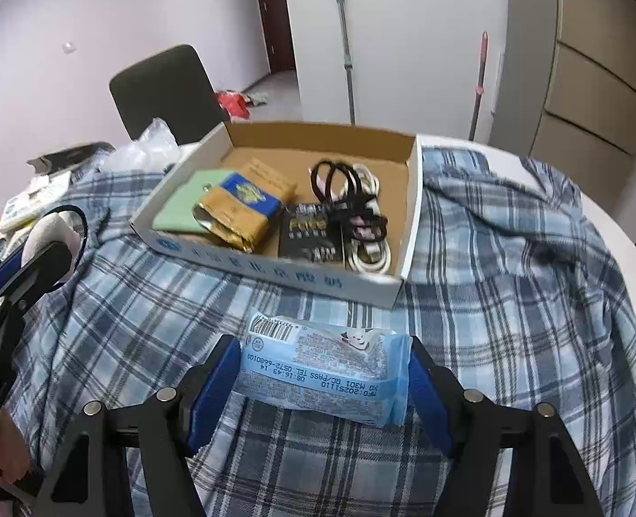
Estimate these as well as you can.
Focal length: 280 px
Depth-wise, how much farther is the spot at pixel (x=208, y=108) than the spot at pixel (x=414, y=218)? 71.6 centimetres
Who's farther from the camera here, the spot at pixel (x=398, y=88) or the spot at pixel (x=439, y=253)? the spot at pixel (x=398, y=88)
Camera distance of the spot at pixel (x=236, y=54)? 247.2 centimetres
